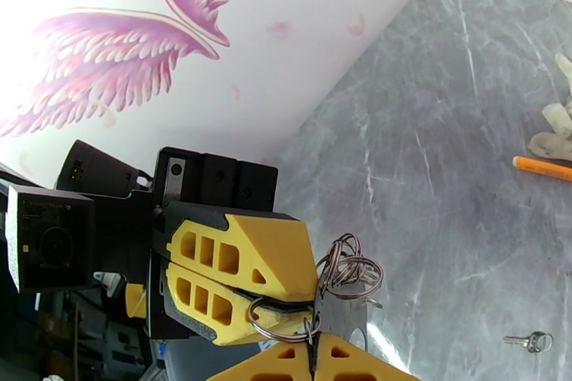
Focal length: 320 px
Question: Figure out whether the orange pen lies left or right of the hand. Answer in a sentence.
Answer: With respect to the fingers, the orange pen is located on the right.

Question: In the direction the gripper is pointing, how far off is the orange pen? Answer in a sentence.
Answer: For the fingertips to be even with the orange pen, the arm must advance 233 mm.

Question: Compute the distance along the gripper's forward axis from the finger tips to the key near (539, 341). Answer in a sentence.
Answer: The approach depth from the fingertips to the key near (539, 341) is about 82 mm.

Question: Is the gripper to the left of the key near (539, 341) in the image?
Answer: Yes

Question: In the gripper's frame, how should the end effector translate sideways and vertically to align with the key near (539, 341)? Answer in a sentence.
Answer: The gripper should go 247 mm to the right and 174 mm down.

